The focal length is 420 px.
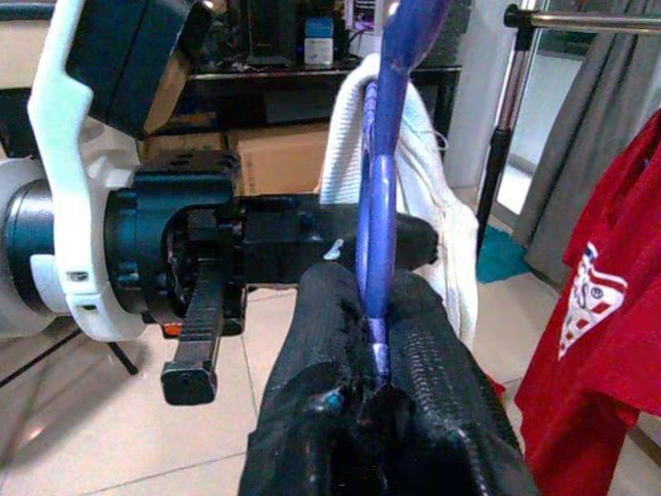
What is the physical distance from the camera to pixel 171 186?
12.4 centimetres

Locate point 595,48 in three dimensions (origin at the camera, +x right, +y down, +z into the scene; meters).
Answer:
(0.662, -0.485, 1.035)

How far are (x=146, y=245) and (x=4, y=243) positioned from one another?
0.043 metres

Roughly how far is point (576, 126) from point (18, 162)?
129.1 centimetres

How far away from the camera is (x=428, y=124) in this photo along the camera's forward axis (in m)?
0.127

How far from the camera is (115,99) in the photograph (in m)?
0.110

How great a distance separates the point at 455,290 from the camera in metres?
0.137

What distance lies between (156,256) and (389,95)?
0.286 ft

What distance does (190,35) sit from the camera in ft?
0.383

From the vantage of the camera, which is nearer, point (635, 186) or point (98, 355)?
point (635, 186)

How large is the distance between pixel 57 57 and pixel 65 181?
3.1 cm

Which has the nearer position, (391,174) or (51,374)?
(391,174)

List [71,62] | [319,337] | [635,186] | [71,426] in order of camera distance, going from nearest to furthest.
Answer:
[319,337], [71,62], [635,186], [71,426]

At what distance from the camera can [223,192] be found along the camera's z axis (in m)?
0.125

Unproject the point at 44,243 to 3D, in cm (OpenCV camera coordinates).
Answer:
(-8.6, 0.0, 12.5)

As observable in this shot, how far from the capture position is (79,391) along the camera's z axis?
0.945m

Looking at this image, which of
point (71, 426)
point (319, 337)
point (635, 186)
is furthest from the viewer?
point (71, 426)

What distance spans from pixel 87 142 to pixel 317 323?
95 millimetres

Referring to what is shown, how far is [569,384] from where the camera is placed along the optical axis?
1.843 ft

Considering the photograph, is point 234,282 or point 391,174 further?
point 234,282

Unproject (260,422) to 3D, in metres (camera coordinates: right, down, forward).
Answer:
(-0.010, 0.026, 0.061)

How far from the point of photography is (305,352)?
0.211ft

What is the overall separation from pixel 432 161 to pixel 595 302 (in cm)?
50.1
